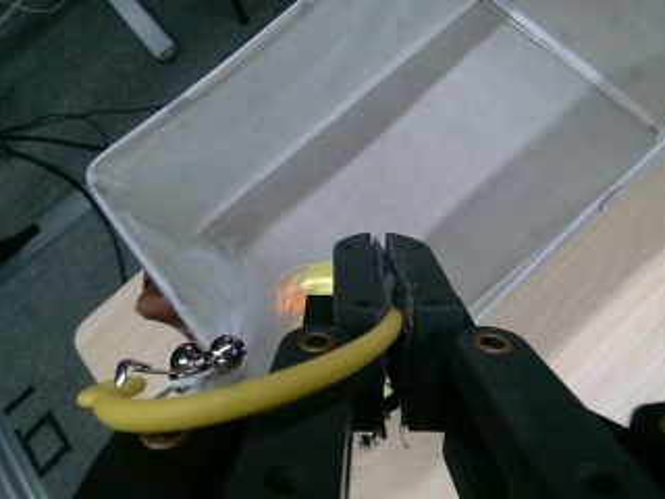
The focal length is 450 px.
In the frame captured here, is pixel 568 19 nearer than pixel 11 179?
Yes

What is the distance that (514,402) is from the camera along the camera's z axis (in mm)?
59

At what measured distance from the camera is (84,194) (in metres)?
1.271

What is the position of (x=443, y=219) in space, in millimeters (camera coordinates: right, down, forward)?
(119, -32, 481)

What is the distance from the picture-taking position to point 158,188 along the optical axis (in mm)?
412

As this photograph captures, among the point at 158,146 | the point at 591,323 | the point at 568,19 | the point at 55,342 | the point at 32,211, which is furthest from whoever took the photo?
the point at 32,211

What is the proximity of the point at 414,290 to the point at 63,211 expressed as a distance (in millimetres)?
1413

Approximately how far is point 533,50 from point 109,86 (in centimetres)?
124.6

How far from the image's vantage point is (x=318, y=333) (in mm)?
79

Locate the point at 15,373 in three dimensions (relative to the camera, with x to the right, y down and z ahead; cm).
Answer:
(-82.7, 32.3, 118.0)

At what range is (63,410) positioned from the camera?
1138mm

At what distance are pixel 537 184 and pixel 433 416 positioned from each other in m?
0.449

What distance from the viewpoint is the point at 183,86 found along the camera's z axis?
1306mm

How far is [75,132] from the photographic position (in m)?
1.321

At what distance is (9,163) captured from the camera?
133.6 centimetres

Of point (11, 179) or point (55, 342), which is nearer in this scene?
point (55, 342)

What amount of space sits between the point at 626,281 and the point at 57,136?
1459 millimetres
